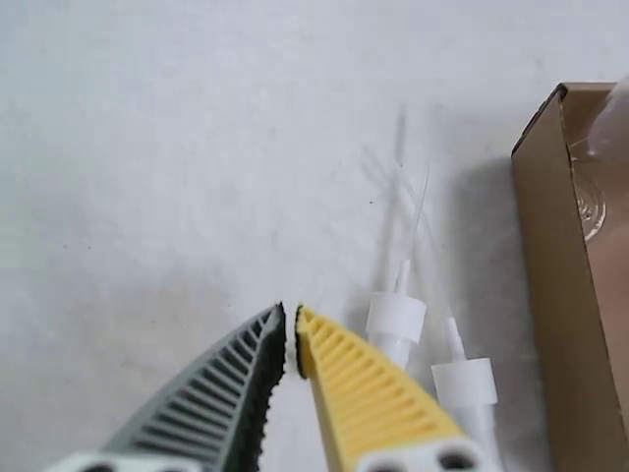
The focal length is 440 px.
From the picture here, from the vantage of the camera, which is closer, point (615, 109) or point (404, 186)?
point (615, 109)

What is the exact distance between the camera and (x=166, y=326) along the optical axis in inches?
7.35

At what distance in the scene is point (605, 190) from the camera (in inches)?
8.15

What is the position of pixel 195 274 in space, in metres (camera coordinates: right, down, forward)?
(-0.053, 0.017, 0.195)

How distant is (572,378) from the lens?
6.20 inches

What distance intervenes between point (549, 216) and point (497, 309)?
0.144ft

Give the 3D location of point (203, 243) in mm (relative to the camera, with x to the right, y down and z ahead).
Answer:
(-50, 3, 200)

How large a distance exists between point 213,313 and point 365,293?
0.07 metres

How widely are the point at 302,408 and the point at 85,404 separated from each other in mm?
86

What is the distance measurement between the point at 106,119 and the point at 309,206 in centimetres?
11.2

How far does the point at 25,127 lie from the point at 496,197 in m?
0.23

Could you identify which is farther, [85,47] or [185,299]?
[85,47]

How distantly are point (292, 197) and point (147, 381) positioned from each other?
100 millimetres

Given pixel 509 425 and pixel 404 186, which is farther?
pixel 404 186

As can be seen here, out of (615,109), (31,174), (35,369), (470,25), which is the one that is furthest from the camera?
(470,25)

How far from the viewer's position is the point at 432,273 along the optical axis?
19.6 cm

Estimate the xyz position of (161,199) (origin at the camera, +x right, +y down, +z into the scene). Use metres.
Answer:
(-0.072, -0.018, 0.208)

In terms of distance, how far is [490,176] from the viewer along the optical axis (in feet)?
0.70

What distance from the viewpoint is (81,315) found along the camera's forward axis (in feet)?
0.62

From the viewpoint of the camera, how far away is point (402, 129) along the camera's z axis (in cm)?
22.3

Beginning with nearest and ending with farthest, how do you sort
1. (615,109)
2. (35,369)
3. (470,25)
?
1. (615,109)
2. (35,369)
3. (470,25)

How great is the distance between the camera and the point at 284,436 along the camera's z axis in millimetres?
173

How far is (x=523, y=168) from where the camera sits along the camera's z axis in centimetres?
20.3
